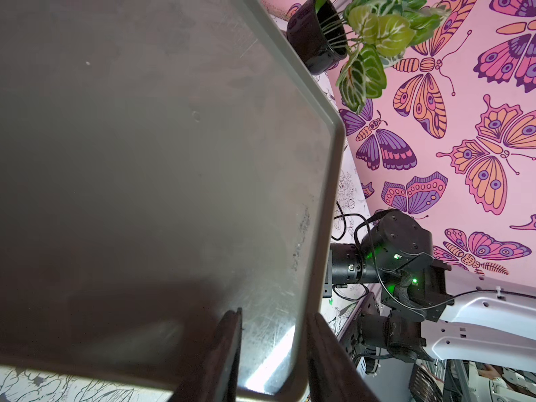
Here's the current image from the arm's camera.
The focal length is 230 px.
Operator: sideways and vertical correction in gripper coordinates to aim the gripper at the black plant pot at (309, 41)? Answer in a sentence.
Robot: The in-plane displacement from the gripper axis to the black plant pot at (309, 41) amounts to 49 millimeters to the right and 130 millimeters up.
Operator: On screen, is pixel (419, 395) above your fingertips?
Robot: No.
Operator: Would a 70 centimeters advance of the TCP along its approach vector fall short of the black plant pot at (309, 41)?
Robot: no
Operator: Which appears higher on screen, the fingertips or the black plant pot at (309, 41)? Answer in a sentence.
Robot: The black plant pot at (309, 41) is higher in the picture.
